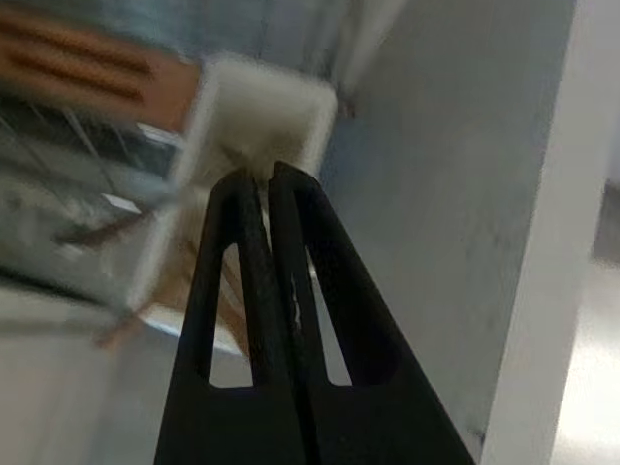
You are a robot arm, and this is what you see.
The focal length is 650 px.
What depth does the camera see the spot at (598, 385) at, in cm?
102.7 centimetres

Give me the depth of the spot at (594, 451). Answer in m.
1.015 metres

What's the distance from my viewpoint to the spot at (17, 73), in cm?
40.0 centimetres

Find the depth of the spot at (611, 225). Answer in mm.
1053 millimetres

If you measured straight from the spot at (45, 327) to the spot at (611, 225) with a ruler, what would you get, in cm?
88.6 centimetres

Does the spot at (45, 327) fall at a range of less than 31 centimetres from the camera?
No

